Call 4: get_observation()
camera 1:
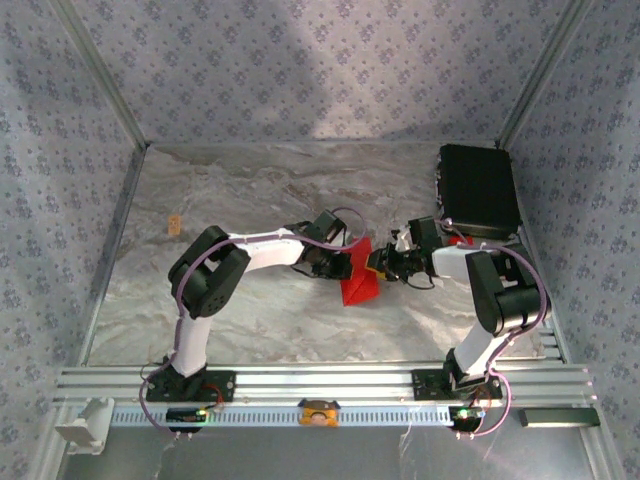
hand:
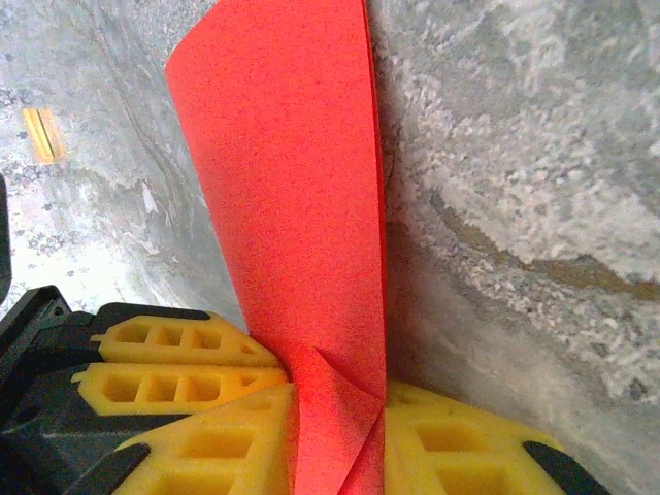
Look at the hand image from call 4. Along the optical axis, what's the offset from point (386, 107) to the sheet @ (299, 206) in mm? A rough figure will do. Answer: 25 millimetres.
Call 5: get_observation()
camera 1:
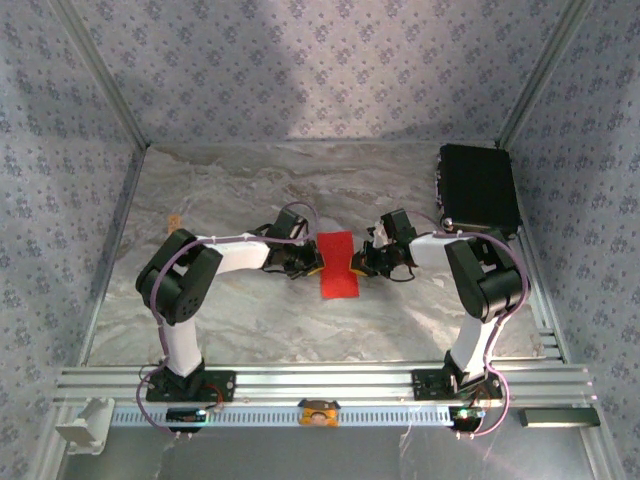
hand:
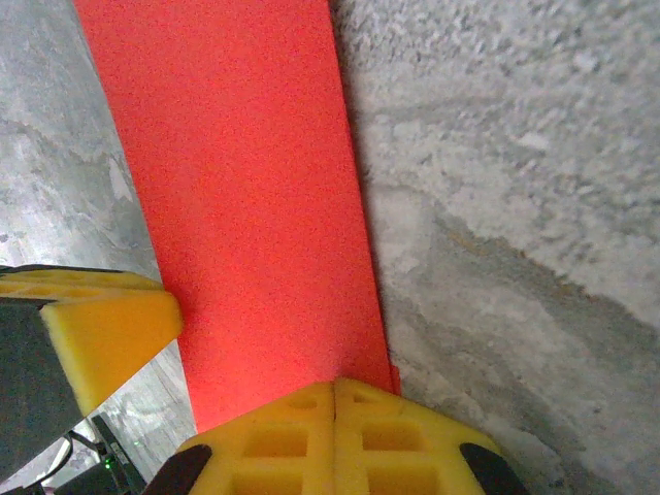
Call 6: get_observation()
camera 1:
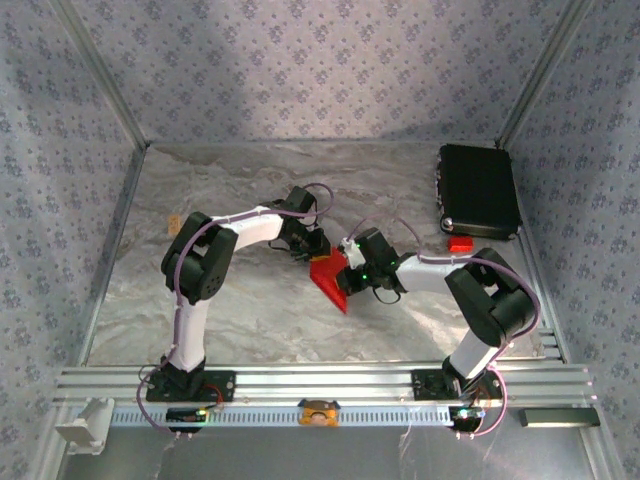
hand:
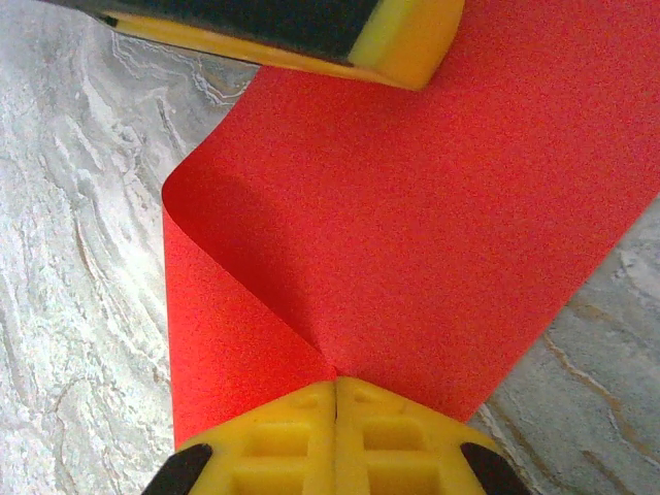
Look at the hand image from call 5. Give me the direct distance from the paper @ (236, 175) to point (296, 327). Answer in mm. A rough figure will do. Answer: 38 millimetres.
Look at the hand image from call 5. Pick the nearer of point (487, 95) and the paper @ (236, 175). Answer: Point (487, 95).
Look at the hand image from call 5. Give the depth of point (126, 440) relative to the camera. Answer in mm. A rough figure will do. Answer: 400 millimetres.
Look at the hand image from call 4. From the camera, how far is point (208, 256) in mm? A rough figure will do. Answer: 173 millimetres.
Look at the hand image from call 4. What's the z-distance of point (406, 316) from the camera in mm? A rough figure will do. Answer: 89 millimetres.
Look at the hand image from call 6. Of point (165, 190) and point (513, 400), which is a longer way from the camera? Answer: Point (165, 190).
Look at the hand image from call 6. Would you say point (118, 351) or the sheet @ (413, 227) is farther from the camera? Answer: Point (118, 351).
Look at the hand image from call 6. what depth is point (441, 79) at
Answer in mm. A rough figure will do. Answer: 91 millimetres.
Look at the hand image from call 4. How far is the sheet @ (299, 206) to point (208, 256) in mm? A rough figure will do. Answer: 85 millimetres.
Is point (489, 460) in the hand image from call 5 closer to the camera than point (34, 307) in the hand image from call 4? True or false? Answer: True.
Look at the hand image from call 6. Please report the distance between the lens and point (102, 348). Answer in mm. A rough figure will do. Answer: 136 millimetres.
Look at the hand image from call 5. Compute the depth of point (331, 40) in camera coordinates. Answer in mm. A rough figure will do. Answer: 63 millimetres.
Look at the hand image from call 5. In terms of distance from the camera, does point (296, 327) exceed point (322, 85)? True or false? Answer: True.
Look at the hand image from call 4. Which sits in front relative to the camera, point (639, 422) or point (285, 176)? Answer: Point (639, 422).
